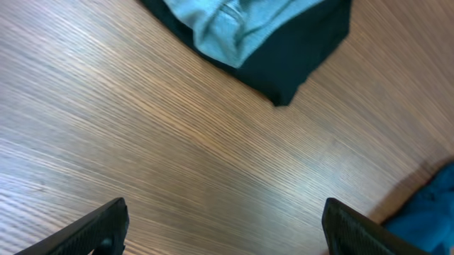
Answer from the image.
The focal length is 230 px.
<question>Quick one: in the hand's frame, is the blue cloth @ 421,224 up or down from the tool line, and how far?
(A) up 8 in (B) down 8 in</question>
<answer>B</answer>
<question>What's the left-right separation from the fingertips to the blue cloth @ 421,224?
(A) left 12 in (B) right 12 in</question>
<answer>B</answer>
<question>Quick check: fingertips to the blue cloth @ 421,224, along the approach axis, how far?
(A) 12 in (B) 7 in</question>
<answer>B</answer>
